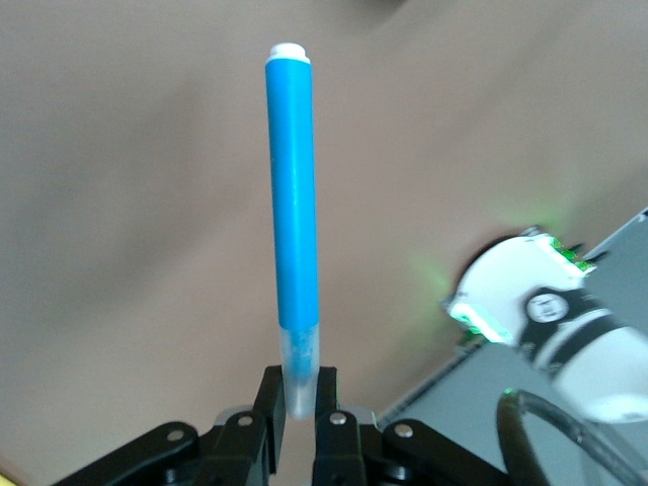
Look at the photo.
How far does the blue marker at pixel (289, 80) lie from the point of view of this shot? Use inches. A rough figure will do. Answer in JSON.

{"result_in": 5}

